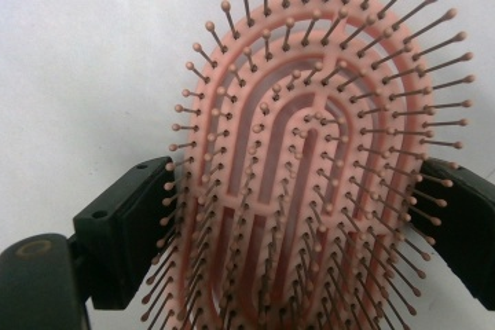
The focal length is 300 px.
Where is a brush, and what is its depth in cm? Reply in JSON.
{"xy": [311, 127], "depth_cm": 7.8}
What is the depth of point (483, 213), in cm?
6.4
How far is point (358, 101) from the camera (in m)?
0.077
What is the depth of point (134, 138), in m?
0.099
